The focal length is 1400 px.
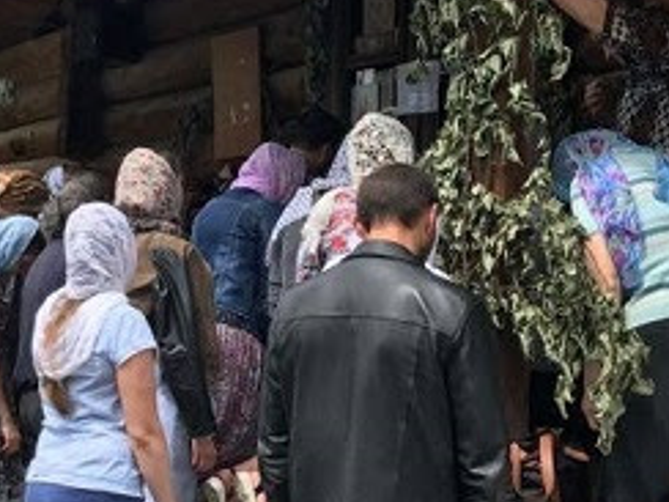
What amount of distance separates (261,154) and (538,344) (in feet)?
7.12

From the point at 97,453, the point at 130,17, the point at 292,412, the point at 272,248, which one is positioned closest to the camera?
the point at 292,412

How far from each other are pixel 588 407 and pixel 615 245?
57cm

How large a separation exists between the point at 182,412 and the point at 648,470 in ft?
5.75

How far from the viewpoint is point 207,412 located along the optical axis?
5.41 metres

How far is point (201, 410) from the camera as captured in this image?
17.7 ft

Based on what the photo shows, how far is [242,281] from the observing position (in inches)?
252

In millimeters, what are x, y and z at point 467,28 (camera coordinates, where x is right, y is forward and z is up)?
(468, 5112, 788)

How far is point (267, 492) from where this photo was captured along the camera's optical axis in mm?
3865

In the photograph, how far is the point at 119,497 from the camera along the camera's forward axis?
4.60m

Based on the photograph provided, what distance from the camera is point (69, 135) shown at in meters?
10.2

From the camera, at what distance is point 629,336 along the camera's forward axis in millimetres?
4782

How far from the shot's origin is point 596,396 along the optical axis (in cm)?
478

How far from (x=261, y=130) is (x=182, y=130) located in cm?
85

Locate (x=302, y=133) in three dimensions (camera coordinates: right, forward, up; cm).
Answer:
(-15, 673, 56)

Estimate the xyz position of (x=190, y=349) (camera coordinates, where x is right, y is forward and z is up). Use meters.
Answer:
(-0.57, 5.46, -0.39)

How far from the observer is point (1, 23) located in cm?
1062

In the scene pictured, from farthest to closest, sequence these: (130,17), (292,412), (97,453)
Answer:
(130,17) > (97,453) > (292,412)

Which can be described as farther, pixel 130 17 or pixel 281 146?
pixel 130 17

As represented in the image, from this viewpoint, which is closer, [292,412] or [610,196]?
[292,412]

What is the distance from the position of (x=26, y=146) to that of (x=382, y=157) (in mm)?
6334

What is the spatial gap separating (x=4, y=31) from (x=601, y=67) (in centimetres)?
564
